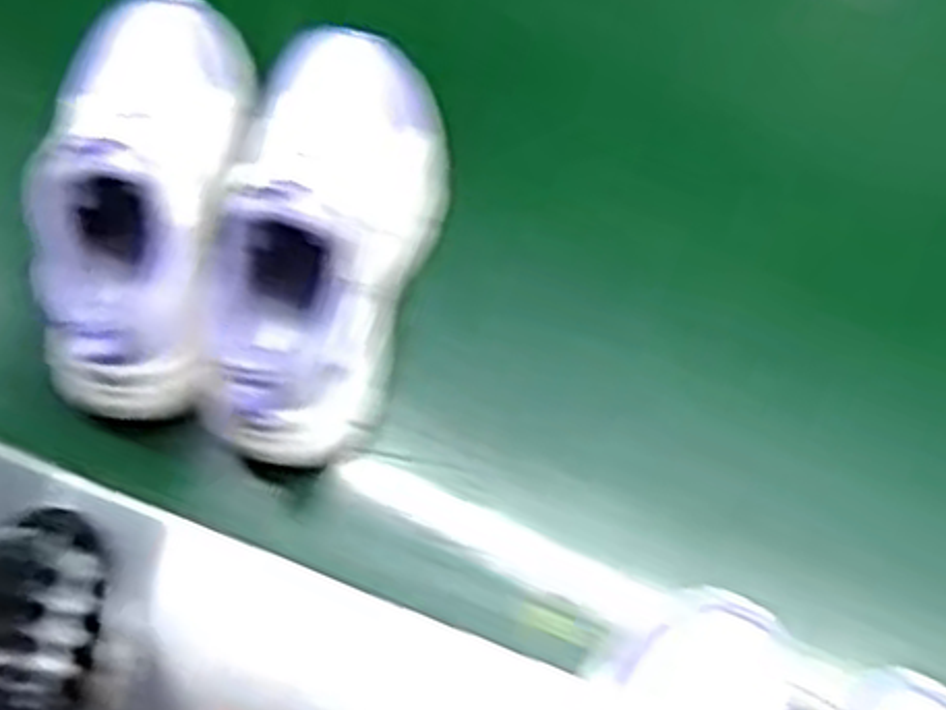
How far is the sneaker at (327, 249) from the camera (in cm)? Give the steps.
Opposite edges: (388, 41), (249, 461)
Actual size across the view ≈ 21.7 cm
Size in pixels = sqrt((388 - 249)^2 + (461 - 41)^2) = 442 px
Focal length ≈ 1360 px
Distance from the camera = focal length * actual size / size in pixels = 1360 * 21.7 / 442 = 66.8 cm
